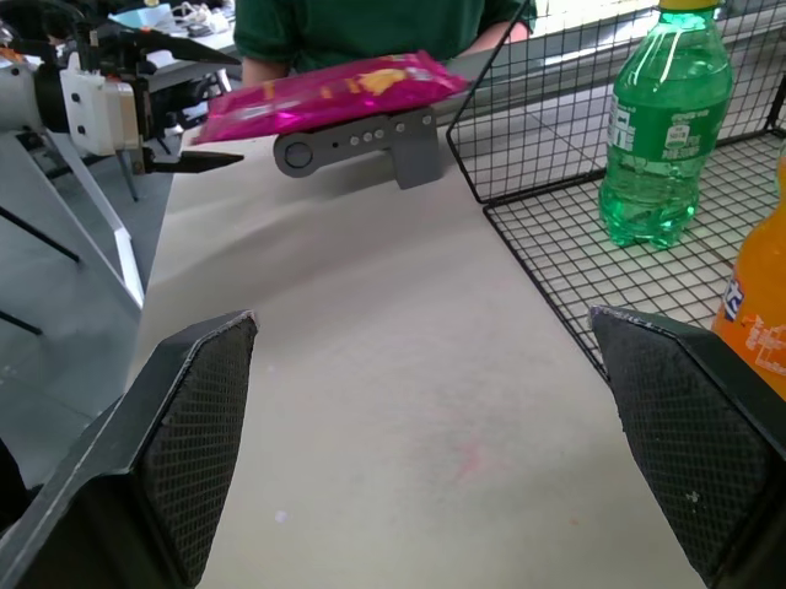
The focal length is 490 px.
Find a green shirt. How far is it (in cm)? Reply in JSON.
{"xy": [307, 36], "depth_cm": 79.1}
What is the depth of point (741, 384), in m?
0.065
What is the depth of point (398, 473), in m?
0.238
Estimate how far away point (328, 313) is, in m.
0.333
